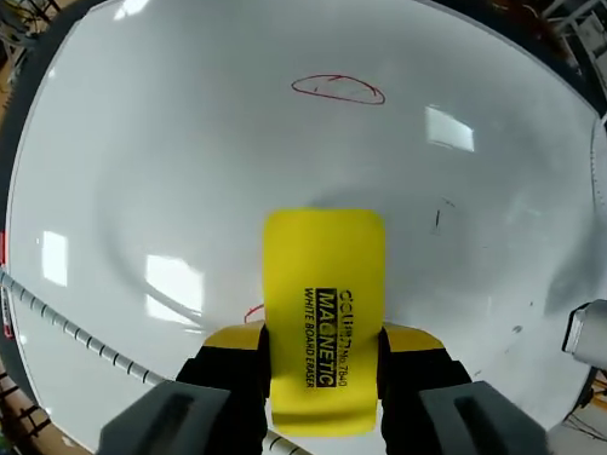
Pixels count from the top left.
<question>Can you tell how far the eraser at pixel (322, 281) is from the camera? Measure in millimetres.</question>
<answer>About 103 mm</answer>
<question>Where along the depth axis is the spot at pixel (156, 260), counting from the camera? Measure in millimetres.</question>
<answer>About 151 mm</answer>
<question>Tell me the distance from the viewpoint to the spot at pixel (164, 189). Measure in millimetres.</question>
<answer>About 152 mm</answer>
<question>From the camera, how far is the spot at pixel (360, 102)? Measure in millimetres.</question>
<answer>About 159 mm</answer>
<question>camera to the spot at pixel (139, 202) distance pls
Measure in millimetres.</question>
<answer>About 151 mm</answer>
